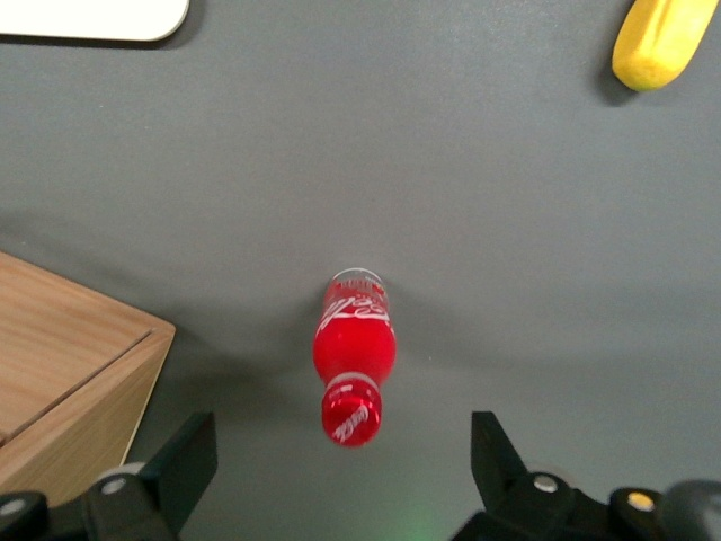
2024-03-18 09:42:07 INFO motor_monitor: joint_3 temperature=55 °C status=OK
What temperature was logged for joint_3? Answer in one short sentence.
The logged temperature for joint_3 was 55 °C.

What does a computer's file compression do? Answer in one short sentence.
It reduces the amount of storage space a file takes up.

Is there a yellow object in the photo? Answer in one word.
Yes

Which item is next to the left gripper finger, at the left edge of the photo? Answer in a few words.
A wooden box-like object

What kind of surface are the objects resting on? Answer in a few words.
A plain grey surface

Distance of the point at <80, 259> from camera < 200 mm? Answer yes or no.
no

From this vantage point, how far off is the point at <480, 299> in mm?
372 mm

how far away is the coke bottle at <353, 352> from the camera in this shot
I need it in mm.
238 mm

